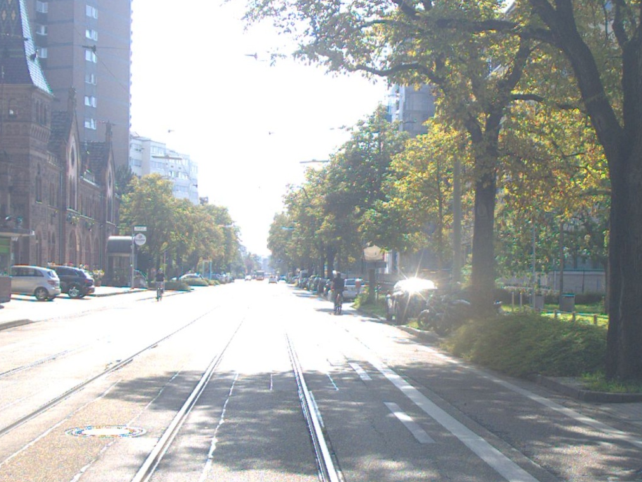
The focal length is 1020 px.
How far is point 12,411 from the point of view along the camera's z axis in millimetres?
11686

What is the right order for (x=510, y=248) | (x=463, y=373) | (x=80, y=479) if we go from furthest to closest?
1. (x=510, y=248)
2. (x=463, y=373)
3. (x=80, y=479)

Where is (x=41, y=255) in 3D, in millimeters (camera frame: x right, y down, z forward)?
(-17560, 870, 64846)

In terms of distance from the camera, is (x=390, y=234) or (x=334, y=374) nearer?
(x=334, y=374)

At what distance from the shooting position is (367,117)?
55.4 m

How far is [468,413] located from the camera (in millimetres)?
12052

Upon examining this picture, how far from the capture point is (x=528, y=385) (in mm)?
16109

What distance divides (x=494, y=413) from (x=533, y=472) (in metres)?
3.75

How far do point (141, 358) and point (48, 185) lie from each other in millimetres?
48999

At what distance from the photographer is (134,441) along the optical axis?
9.49 m

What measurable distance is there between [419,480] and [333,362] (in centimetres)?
1112

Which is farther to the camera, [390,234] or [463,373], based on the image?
[390,234]

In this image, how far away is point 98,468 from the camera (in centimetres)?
825

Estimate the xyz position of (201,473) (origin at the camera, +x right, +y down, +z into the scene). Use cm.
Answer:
(-94, 175, 809)

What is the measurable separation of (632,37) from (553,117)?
409 inches

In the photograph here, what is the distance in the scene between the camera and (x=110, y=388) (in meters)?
14.1

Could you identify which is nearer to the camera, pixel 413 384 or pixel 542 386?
pixel 413 384

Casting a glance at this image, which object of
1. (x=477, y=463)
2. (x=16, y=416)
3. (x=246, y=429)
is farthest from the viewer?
(x=16, y=416)

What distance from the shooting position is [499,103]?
25.6 meters

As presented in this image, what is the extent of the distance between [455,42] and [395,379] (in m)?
5.67

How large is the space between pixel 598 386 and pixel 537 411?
7.89ft

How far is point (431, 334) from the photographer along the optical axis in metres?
28.8

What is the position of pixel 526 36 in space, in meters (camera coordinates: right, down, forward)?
(3.40, -3.21, 16.91)
